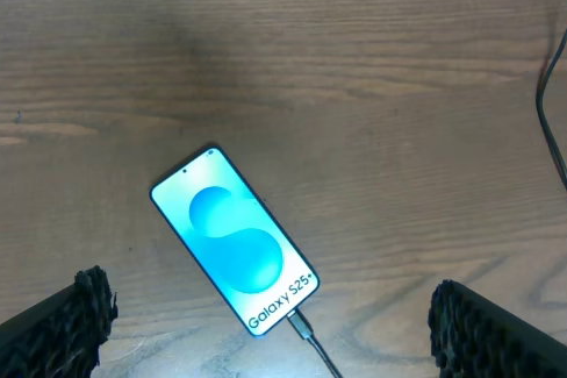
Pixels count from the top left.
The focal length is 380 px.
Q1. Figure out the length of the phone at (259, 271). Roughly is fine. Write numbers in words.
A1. Sixteen centimetres.

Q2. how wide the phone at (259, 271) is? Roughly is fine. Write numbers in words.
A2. Seven centimetres.

